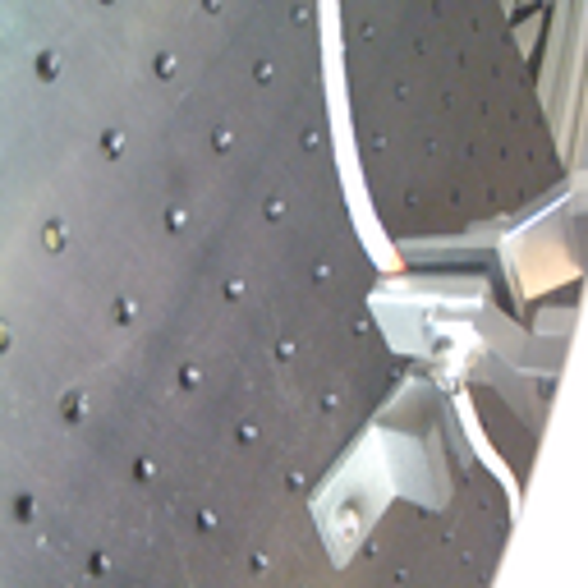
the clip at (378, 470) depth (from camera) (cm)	18.5
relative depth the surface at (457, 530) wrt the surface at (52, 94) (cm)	11.0
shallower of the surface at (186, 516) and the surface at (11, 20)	surface at (11, 20)
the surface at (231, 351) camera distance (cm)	15.2
